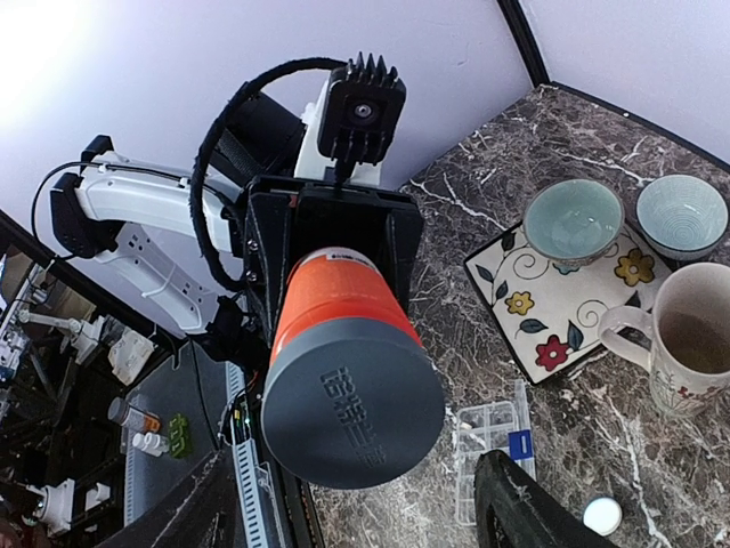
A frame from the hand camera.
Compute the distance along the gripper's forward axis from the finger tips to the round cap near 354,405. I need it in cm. 1.2
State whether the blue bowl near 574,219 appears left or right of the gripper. right
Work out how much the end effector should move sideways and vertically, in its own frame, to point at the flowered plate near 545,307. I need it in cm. right 22.0, then down 12.6
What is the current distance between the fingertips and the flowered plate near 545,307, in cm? 39.0
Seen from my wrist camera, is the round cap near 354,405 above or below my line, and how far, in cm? up 1.4
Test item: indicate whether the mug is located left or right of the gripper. right
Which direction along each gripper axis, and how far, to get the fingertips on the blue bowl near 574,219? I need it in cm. right 26.2, then down 3.2, then forward 34.2
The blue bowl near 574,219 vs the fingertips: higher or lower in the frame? higher
